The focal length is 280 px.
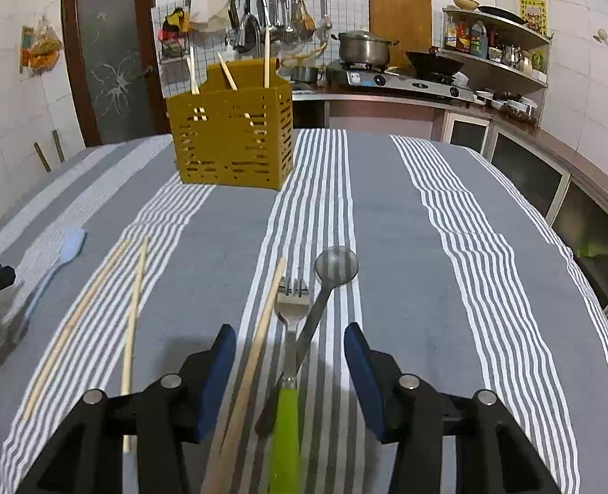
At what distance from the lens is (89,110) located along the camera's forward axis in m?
1.165

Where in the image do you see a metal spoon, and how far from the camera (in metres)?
(322,294), 0.213 metres

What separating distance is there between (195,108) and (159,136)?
328 millimetres

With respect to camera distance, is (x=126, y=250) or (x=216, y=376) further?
(x=126, y=250)

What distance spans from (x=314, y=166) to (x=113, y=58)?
5.258 ft

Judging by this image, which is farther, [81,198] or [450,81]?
[450,81]

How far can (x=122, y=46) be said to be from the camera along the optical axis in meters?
0.991

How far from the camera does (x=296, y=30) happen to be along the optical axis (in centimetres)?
110.6

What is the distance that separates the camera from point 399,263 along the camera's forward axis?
0.781ft

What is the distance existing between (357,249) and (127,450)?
0.808ft

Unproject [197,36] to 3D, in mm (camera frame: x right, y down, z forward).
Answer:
(-544, -1139, 1080)

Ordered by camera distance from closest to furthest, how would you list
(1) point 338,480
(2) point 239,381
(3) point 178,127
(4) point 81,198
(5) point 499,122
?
1. (1) point 338,480
2. (2) point 239,381
3. (3) point 178,127
4. (4) point 81,198
5. (5) point 499,122

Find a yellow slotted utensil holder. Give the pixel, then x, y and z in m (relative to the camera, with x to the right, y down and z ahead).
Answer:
(233, 136), at (-0.083, -0.133, 0.307)

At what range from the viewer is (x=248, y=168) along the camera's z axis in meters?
0.330

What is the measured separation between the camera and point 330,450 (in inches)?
4.89

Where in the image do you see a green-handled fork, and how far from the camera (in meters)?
[286,415], 0.135 meters

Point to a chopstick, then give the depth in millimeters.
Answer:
[249,379], 159 millimeters

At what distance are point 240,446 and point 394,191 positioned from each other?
0.316 meters

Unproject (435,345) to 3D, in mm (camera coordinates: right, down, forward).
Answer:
(96, 70, 174)

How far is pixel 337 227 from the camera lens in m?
0.277

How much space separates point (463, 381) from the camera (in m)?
0.150
